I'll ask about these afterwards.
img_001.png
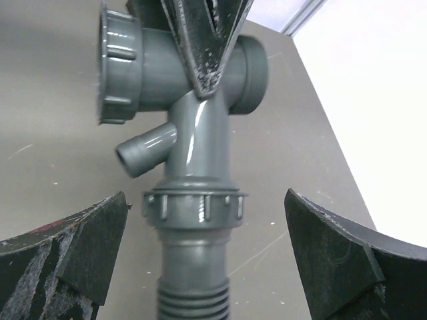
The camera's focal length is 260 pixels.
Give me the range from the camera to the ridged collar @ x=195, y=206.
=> roughly 139 millimeters
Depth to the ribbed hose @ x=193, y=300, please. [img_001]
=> roughly 138 millimeters
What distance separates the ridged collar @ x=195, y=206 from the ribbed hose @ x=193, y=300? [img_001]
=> roughly 50 millimeters
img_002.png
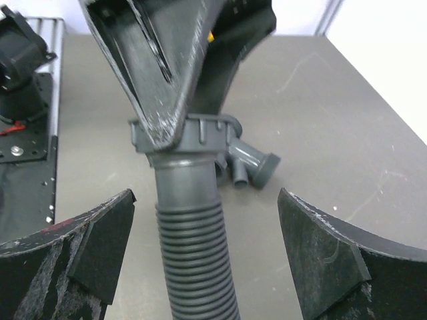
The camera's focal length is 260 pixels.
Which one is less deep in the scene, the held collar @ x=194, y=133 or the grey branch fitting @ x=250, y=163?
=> the held collar
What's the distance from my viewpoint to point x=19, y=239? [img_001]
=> roughly 82 millimeters
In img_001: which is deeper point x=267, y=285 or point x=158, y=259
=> point x=267, y=285
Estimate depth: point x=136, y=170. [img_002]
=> roughly 397 millimeters
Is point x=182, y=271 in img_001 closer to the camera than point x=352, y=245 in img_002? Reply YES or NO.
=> NO
